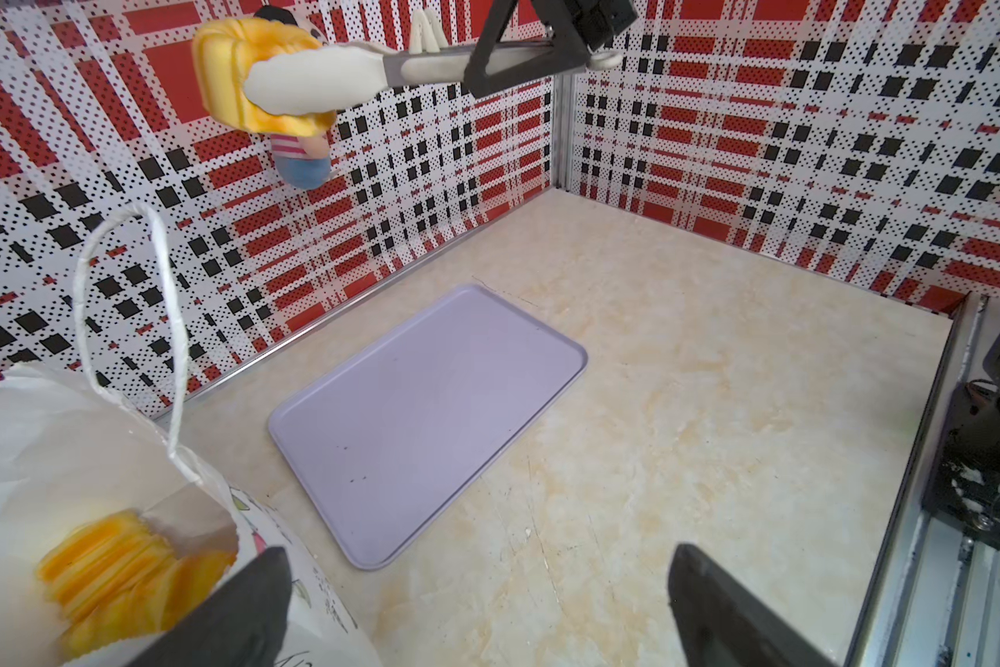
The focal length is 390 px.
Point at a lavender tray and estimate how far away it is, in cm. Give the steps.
Position in the image: (387, 436)
Opposite edges: (314, 504), (514, 307)
Apparent span = √((514 - 314)² + (504 - 307)²) = 281 px
True span ≈ 38.1 cm
Depth = focal length · true span / apparent span = 390 · 38.1 / 281 = 52.9 cm
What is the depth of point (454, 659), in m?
0.333
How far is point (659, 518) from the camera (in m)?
0.395
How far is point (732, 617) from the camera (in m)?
0.071
